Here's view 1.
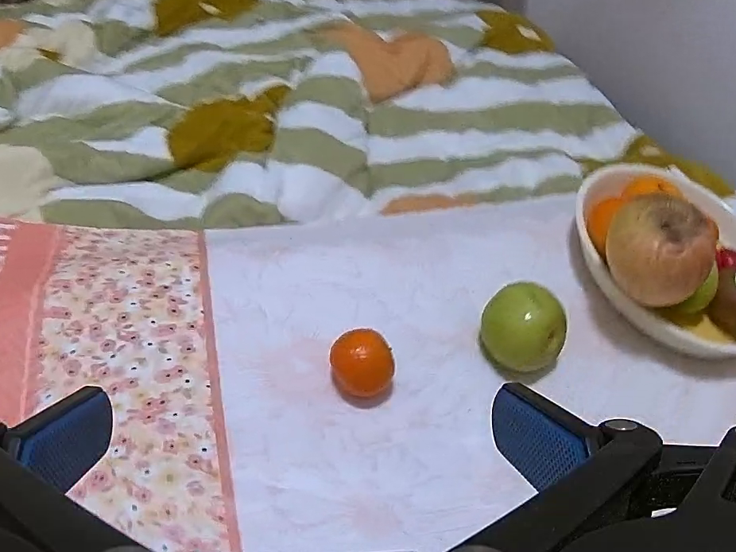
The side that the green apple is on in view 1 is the right.
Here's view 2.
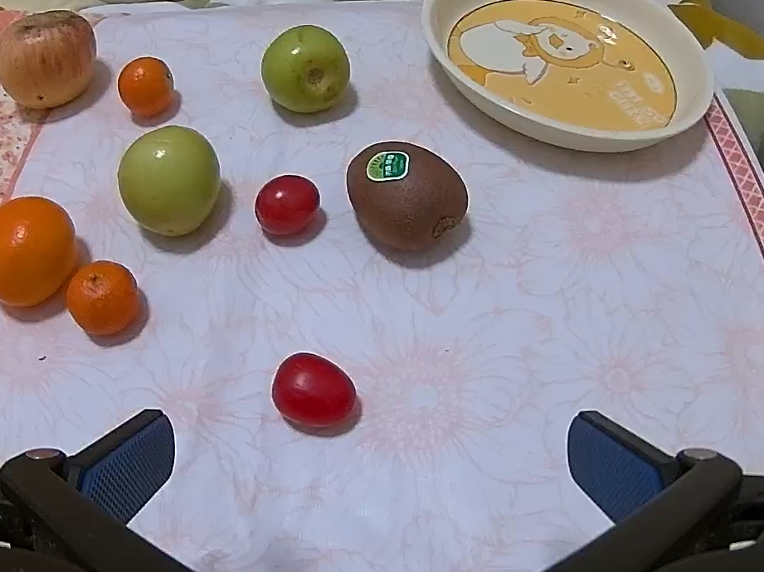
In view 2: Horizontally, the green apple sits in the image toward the left.
